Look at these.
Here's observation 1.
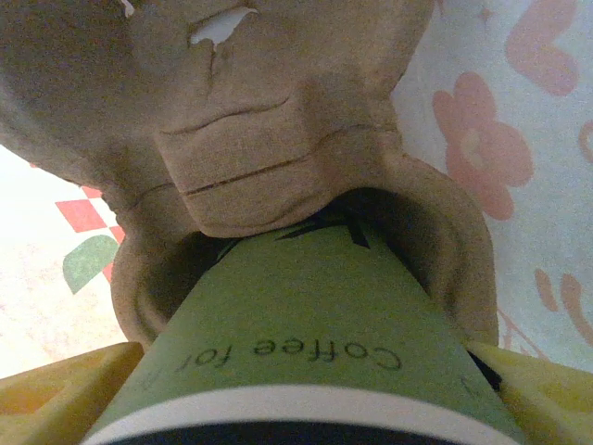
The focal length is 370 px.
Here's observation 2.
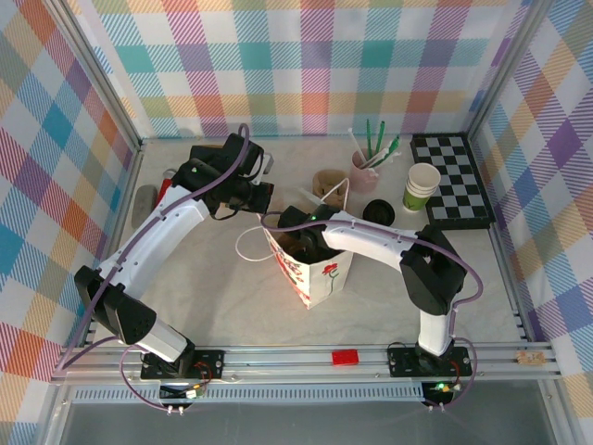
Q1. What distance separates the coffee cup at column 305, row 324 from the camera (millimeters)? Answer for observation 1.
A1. 59

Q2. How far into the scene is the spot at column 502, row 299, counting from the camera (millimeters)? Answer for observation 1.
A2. 149

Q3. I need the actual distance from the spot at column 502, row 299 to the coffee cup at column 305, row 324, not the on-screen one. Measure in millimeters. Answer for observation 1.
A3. 124

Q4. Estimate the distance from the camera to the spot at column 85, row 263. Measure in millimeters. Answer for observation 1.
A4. 147

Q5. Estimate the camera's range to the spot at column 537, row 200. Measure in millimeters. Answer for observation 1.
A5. 129

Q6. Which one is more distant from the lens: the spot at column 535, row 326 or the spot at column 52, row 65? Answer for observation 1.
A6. spot at column 535, row 326

